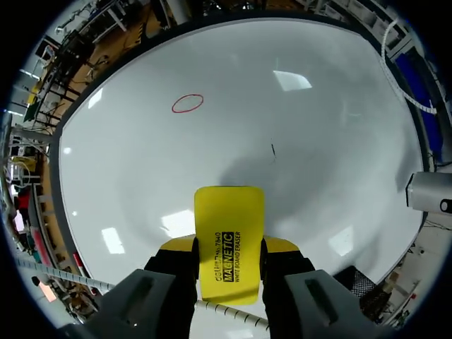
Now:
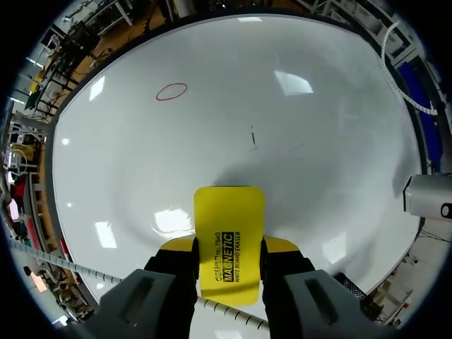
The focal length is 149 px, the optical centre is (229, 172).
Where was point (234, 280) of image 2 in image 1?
moved
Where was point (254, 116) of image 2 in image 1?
[273, 128]
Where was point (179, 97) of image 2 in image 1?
[197, 110]
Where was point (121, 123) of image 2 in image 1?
[136, 137]
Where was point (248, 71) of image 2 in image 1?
[262, 82]
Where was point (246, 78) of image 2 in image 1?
[261, 89]
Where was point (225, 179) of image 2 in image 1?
hidden
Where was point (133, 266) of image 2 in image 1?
hidden
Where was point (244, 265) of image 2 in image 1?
moved
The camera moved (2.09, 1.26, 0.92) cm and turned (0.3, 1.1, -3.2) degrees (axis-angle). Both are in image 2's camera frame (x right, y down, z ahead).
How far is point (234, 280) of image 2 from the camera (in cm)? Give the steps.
Same point in image 1: it moved, so can't triangulate
Depth by eye: about 8.6 cm
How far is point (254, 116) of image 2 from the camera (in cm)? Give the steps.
Same point in image 1: (273, 128)
Lens distortion: small
With the camera's turn undone = (273, 128) rotated by (-0.3, -1.1, 3.2) degrees = (272, 132)
Disparity in x = 272 - 254 = 18 px
Pixels from centre = 272 - 229 = 43 px
Depth = (focal length * move right - pixels from centre * move ahead) / disparity = (149 * 2.09 - 43 * 0.92) / 18 = (311.41 - 39.56) / 18 = 271.85 / 18 = 15.1 cm
